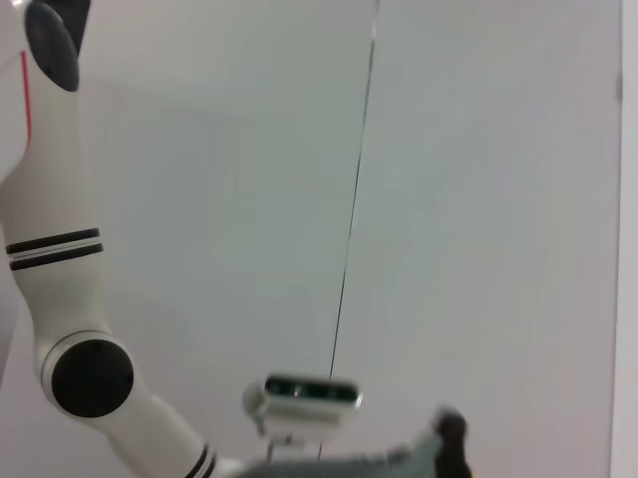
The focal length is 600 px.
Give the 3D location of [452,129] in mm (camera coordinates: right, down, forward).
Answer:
(181, -158, 866)

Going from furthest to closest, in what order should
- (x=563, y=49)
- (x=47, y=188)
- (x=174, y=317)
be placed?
(x=563, y=49) > (x=174, y=317) > (x=47, y=188)

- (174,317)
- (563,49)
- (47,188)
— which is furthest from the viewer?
(563,49)

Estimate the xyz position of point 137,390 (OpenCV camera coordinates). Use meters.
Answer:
(-0.142, 0.113, 0.456)

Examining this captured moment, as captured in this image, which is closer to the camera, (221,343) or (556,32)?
(221,343)

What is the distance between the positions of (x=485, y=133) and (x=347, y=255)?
0.896 feet

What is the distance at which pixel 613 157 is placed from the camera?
89.7cm

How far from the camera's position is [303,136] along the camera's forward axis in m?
0.831

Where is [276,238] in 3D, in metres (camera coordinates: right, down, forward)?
(-0.065, -0.003, 0.799)

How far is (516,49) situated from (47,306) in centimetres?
74.6

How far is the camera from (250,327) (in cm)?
77.3

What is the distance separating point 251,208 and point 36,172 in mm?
376

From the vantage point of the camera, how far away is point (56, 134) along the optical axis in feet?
1.471

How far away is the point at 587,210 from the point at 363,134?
1.119 ft

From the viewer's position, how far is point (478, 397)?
80.3 centimetres

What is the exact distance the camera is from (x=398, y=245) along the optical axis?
2.705ft

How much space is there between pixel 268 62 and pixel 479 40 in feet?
1.036

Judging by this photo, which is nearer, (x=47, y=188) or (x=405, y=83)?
(x=47, y=188)

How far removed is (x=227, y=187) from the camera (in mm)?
800

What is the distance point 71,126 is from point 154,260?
0.325m

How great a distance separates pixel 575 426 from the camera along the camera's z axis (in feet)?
2.670

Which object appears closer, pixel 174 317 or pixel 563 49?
pixel 174 317

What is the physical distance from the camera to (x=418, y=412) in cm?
78.8
